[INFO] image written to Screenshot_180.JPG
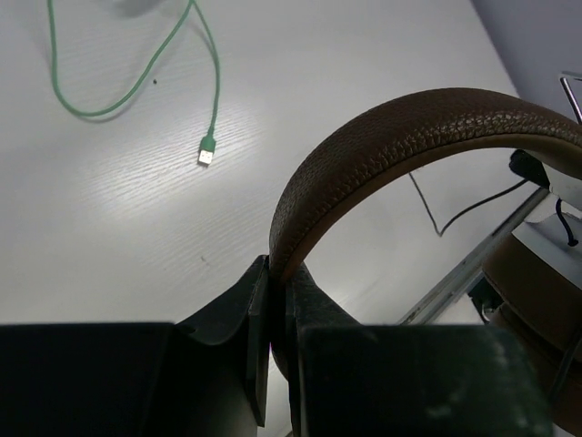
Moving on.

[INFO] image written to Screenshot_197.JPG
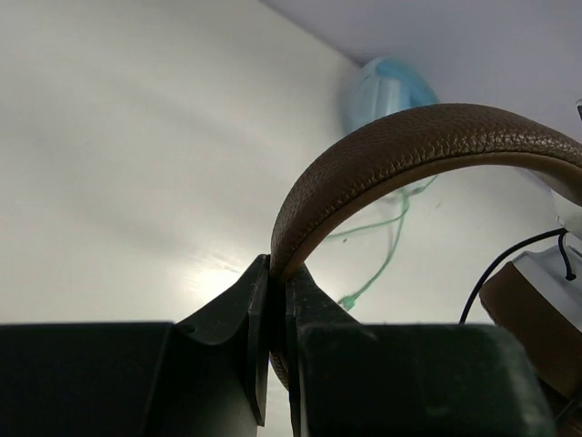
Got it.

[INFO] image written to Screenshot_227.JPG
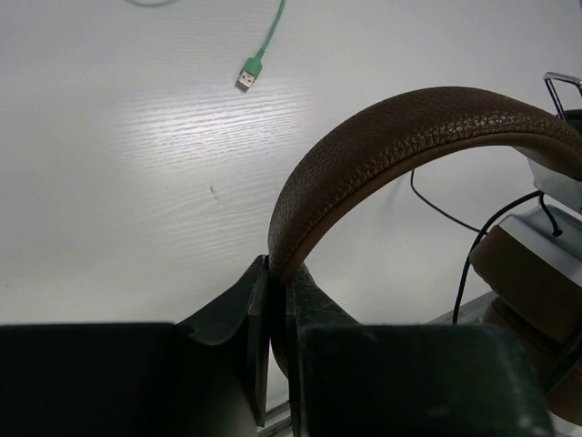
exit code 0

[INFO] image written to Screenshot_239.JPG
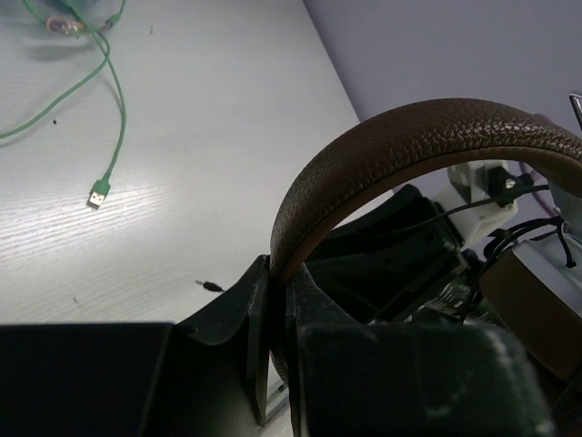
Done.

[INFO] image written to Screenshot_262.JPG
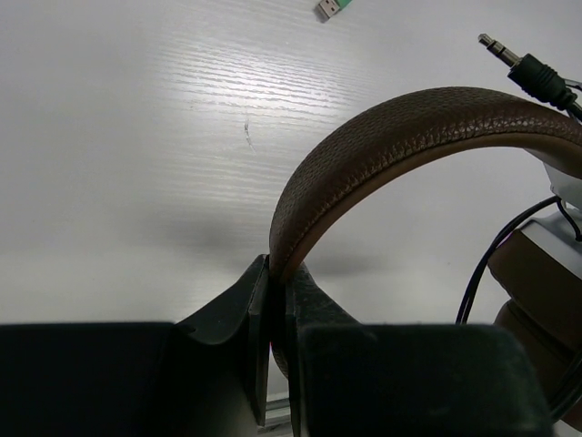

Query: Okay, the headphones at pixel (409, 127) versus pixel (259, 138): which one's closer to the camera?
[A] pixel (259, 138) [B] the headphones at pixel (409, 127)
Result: [B]
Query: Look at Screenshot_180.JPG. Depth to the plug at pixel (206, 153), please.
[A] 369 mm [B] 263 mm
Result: [A]
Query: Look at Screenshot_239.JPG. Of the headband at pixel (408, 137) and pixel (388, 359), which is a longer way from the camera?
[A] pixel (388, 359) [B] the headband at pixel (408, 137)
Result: [B]
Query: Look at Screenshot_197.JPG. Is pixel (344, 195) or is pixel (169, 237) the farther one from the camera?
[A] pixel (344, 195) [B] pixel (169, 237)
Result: [B]
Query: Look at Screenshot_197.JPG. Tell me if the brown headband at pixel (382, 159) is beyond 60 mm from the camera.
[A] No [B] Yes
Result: [B]
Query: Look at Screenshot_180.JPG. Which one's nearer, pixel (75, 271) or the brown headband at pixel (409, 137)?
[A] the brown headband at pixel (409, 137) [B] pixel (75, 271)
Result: [A]
